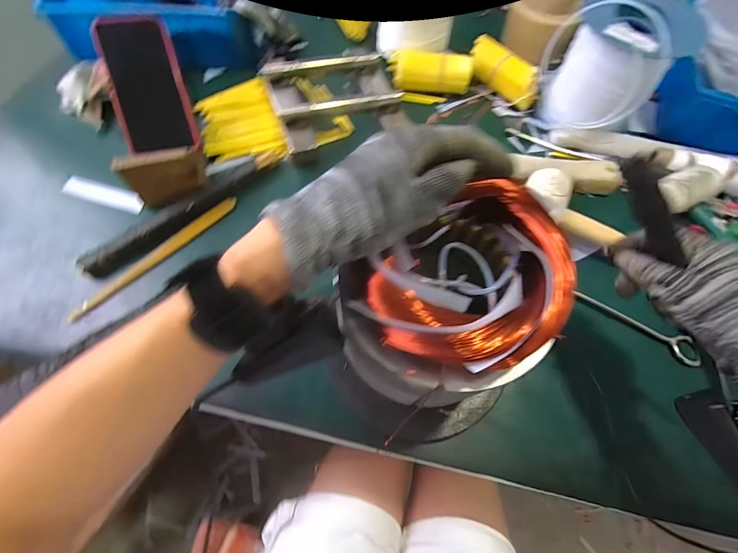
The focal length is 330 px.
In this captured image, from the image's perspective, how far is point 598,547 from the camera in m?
0.855

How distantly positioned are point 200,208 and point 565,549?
1156mm

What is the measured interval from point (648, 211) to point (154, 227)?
487 mm

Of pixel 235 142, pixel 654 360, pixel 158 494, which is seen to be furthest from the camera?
pixel 158 494

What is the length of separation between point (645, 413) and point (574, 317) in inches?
4.36

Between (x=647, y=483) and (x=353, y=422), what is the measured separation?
10.70 inches

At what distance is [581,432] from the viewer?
13.13 inches

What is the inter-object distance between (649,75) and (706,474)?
1.430 ft

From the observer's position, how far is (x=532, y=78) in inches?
20.09

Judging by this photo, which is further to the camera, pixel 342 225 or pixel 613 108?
pixel 613 108

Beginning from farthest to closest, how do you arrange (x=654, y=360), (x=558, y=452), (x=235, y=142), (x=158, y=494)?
(x=158, y=494), (x=235, y=142), (x=654, y=360), (x=558, y=452)

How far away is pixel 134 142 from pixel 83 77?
159 mm

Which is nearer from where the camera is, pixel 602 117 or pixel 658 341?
pixel 658 341

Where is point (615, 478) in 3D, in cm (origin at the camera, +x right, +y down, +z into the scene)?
(23.0, 18.9, 31.1)

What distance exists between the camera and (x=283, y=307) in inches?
7.54

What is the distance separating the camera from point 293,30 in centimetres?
59.9

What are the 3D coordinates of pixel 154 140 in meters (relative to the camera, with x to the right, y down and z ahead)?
(-0.285, -0.180, 0.441)

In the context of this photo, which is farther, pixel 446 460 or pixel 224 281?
pixel 446 460

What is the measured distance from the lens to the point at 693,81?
1.513 feet

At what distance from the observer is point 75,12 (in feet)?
1.661

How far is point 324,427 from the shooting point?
327 millimetres

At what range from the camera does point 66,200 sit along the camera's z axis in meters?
0.422

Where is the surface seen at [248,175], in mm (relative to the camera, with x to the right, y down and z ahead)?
(-159, -133, 437)
